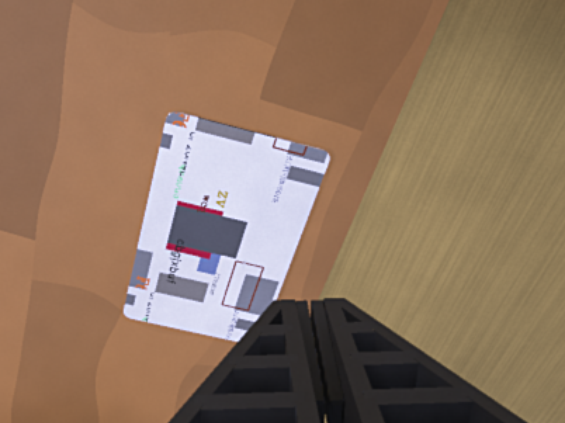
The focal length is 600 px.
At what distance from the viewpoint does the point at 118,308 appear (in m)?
0.223

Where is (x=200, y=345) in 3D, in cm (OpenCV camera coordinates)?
(-3.2, 5.3, 23.3)

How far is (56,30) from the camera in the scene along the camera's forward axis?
0.558ft

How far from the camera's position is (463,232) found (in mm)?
213

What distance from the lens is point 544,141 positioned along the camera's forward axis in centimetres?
19.7

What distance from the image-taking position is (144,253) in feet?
0.688

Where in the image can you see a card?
(219, 225)

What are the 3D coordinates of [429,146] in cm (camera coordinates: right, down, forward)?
(4.7, -2.1, 19.6)

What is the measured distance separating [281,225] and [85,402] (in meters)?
0.120

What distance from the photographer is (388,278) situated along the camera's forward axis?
0.222m

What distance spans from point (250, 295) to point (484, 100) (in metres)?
0.104

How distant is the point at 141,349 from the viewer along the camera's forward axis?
233 millimetres

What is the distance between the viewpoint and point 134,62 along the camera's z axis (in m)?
0.176
